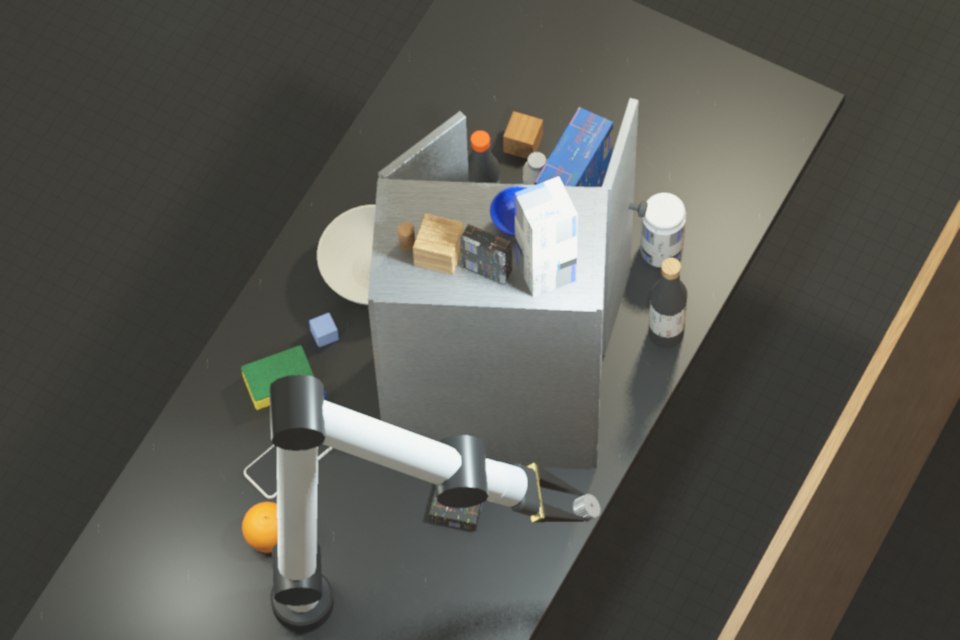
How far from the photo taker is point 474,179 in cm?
514.1

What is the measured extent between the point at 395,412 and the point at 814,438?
1277mm

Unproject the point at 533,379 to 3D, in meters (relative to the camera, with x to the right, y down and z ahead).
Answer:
(0.083, 0.092, 4.767)

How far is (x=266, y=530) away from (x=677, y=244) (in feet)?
2.78

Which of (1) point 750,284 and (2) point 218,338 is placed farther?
(1) point 750,284

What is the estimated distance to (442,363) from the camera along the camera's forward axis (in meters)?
4.74

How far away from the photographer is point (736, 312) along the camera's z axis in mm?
6041

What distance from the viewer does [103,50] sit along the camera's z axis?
635.1 centimetres

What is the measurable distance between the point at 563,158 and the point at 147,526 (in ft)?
2.98

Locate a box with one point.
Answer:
(486, 254)

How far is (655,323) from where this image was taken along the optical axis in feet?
16.69

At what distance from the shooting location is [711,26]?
634.9 cm

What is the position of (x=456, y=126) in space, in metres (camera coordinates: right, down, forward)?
(-0.036, -0.296, 4.716)

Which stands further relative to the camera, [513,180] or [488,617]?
[513,180]

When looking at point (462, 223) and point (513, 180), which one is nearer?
point (462, 223)

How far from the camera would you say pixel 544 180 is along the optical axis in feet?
16.62

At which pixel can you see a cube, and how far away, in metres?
(323, 330), 5.136 metres

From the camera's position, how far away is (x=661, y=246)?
202.71 inches

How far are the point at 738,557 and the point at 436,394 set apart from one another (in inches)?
45.75
